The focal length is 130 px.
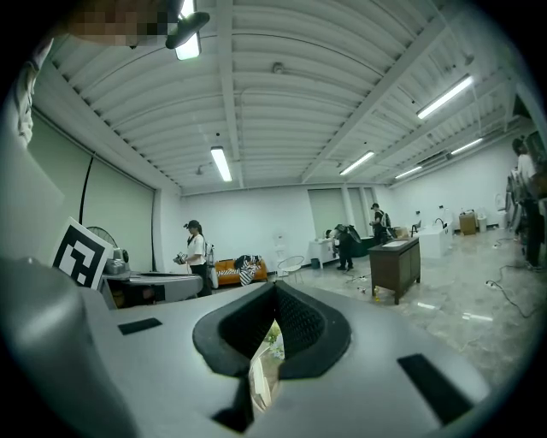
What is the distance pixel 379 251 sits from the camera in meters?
1.430

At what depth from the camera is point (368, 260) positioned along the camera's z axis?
121.05 inches

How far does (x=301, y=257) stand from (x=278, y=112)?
356.7cm

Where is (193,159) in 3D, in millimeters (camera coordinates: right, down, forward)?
(-1645, -1208, 2256)

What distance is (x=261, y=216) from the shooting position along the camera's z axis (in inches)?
148.64

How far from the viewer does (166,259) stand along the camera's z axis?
2.348 metres

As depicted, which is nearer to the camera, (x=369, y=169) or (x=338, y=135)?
(x=338, y=135)

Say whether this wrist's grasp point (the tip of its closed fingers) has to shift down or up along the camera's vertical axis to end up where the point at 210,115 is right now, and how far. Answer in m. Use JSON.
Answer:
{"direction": "up", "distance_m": 1.478}

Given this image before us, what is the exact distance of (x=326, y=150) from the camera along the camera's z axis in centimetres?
250.2

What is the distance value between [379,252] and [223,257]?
3527mm

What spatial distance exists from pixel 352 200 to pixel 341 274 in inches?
124.18

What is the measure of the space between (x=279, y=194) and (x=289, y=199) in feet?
1.185

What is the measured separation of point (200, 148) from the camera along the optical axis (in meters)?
2.000

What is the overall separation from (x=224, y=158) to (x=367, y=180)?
5424 mm

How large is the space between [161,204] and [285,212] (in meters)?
3.311

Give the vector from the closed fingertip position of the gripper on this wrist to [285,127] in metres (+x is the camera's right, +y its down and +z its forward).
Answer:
(0.184, -1.569, 1.769)

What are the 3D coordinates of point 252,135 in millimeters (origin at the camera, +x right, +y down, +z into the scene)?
(-370, -1414, 1964)

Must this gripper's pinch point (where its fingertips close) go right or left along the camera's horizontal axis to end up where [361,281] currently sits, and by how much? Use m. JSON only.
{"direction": "right", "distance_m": 1.670}

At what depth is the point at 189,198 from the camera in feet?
11.443

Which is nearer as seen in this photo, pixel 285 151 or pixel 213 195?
pixel 285 151

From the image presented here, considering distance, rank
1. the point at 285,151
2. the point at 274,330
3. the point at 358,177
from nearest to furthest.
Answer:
the point at 274,330
the point at 285,151
the point at 358,177

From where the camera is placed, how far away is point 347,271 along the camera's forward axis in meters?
2.735

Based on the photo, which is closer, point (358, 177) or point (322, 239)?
point (322, 239)

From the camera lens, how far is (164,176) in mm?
2477

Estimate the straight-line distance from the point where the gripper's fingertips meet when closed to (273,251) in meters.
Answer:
3.671

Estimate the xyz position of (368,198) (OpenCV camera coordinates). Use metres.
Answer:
(3.967, -0.837, 4.708)

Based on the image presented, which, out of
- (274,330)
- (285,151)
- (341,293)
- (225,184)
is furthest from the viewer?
(225,184)
